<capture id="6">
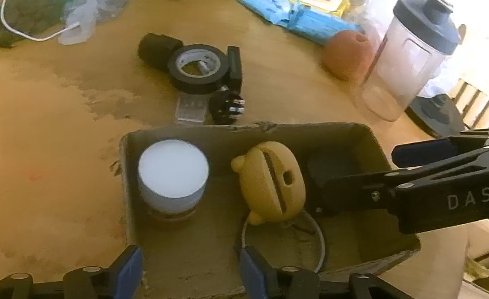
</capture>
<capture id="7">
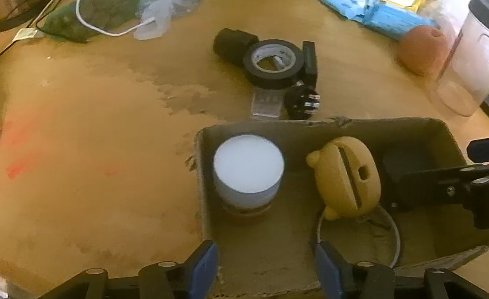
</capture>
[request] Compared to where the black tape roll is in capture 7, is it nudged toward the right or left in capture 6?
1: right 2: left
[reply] 2
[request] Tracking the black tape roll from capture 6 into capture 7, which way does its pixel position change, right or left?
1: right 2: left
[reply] 1
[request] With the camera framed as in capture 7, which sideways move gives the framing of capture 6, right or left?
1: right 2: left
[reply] 1
